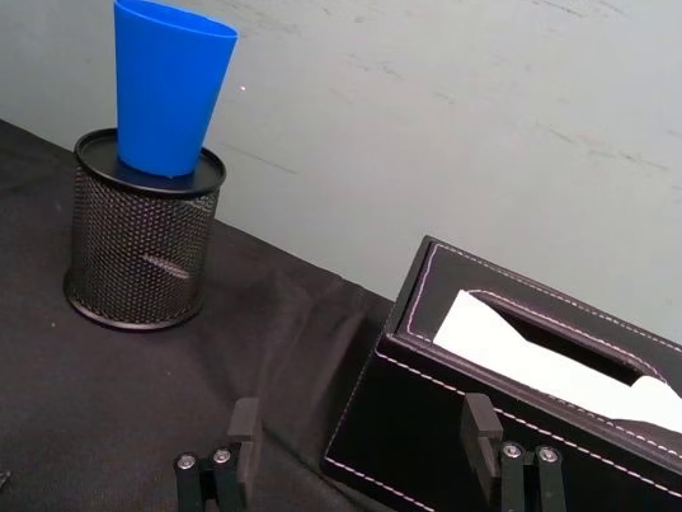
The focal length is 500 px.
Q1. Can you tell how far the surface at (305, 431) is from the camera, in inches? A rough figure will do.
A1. 11 inches

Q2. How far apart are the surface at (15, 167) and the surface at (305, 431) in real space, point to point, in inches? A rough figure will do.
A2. 13 inches

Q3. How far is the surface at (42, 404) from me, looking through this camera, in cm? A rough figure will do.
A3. 24 centimetres

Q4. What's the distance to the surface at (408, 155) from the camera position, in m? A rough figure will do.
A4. 0.68 metres

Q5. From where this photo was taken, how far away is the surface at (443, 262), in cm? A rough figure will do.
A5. 31 centimetres

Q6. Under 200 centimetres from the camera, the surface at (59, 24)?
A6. Yes

